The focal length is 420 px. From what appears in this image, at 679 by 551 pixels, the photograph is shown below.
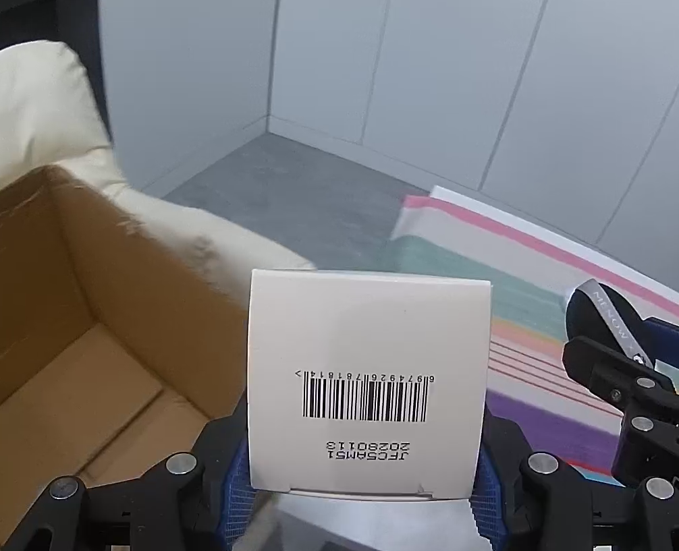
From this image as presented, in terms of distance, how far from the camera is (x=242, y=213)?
1.282 m

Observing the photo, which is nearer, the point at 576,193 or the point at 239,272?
the point at 239,272

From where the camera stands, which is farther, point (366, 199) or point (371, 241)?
point (366, 199)

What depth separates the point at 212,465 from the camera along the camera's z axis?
0.261ft

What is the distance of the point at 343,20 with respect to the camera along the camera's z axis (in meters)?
1.233

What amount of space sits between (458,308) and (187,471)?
66 mm

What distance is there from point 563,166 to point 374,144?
2.250 ft

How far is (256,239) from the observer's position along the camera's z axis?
411 millimetres

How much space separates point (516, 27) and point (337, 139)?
0.800 metres

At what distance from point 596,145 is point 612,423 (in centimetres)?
103.7

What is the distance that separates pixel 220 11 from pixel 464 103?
2.774 ft

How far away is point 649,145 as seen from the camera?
3.207ft

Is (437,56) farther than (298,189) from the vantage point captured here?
No

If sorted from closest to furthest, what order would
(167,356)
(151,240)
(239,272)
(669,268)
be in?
(151,240) → (167,356) → (239,272) → (669,268)

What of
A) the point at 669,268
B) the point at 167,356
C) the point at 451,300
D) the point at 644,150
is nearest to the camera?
the point at 451,300

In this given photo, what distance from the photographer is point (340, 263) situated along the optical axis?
46.66 inches

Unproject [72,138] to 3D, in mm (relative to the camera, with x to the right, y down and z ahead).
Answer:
(-330, -168, 414)

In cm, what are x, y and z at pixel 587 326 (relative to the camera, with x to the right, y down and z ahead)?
(11.0, 2.2, 16.0)

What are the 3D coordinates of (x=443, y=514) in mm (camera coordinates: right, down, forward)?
(88, 207, 309)

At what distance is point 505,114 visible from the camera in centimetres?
118.4

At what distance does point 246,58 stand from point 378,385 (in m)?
1.517

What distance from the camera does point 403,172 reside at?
59.32 inches

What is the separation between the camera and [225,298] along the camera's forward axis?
22.8cm
